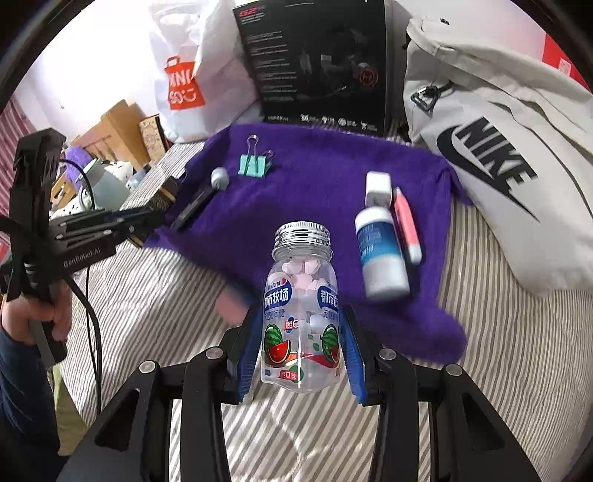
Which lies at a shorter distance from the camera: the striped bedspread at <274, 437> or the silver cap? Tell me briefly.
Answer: Looks like the silver cap.
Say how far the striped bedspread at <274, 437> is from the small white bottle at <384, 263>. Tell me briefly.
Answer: It comes to 16.9 cm.
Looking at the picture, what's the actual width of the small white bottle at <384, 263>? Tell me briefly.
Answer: It's about 3.3 cm across.
